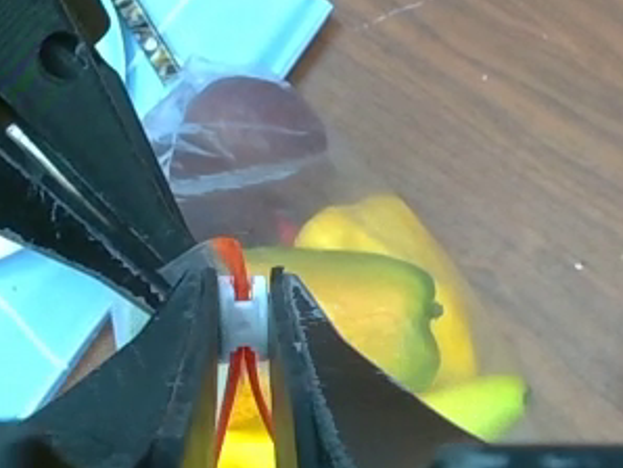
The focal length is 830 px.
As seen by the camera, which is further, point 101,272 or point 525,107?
point 525,107

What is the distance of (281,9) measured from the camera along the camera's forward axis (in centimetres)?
43.9

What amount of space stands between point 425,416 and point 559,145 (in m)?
0.360

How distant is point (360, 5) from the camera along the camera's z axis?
0.439m

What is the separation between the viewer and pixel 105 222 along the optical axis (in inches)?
6.25

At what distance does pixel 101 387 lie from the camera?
0.297 ft

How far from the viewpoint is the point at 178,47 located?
0.443 metres

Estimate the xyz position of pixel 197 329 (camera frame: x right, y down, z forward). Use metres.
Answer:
(-0.016, 0.013, 0.113)

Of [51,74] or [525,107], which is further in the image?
[525,107]

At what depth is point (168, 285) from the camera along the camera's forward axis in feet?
0.554

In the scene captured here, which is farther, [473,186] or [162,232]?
[473,186]

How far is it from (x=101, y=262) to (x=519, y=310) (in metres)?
0.293

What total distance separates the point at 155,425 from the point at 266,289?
6.1cm

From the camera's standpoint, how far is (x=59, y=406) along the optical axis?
3.35 inches

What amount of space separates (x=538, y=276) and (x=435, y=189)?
66 mm

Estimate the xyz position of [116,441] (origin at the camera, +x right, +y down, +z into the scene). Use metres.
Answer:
(-0.018, 0.019, 0.074)

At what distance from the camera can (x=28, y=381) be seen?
430 mm
